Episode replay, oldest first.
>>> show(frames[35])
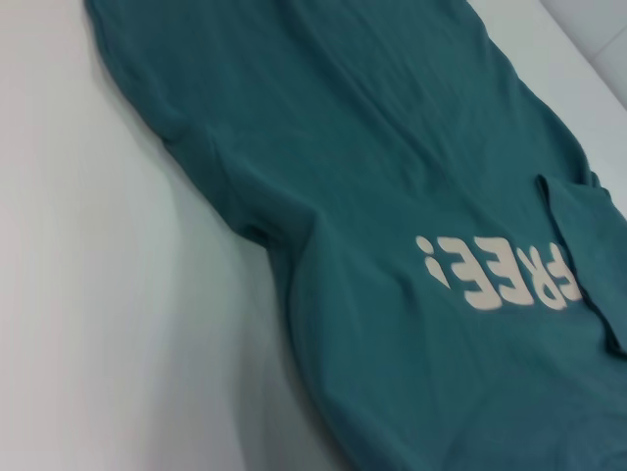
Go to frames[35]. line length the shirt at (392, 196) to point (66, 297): 8.8 in.
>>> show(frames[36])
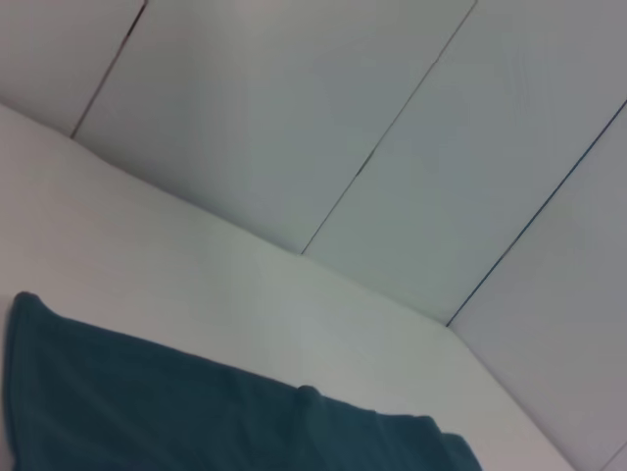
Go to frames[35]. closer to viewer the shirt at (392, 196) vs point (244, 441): Point (244, 441).
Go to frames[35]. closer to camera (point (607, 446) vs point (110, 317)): Point (110, 317).
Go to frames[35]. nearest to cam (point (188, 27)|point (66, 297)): Point (66, 297).
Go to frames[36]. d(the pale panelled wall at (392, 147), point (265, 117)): 8.5 in.
